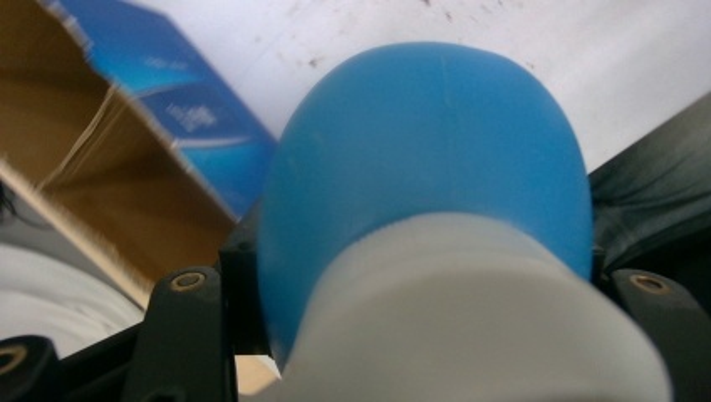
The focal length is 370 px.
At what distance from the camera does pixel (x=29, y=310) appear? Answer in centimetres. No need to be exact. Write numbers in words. one hundred twenty-nine centimetres
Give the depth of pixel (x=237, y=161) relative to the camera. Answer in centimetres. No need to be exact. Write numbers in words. twenty-seven centimetres
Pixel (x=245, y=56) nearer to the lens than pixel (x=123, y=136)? nope
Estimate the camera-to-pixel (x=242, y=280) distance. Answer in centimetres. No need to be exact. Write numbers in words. ten centimetres
